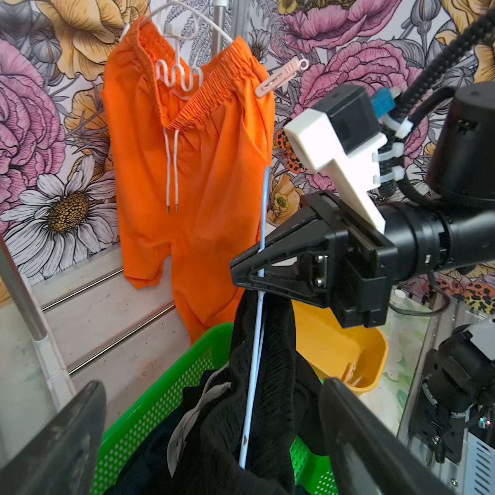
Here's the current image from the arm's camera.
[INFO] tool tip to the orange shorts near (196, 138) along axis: 43.3 cm.
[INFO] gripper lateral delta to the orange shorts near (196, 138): 3.4 cm left.
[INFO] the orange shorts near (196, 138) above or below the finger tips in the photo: Above.
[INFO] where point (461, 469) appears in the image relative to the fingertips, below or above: Below.
